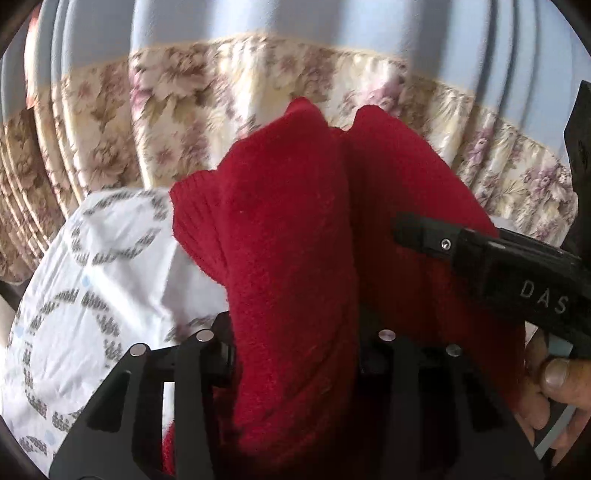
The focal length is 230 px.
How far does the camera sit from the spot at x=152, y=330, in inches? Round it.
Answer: 7 in
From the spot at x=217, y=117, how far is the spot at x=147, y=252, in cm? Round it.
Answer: 33 cm
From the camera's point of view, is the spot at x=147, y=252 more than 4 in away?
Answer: Yep
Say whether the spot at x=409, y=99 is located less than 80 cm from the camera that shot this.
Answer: Yep
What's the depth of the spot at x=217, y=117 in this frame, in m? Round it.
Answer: 0.42 m
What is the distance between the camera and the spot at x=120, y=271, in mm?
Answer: 203 mm
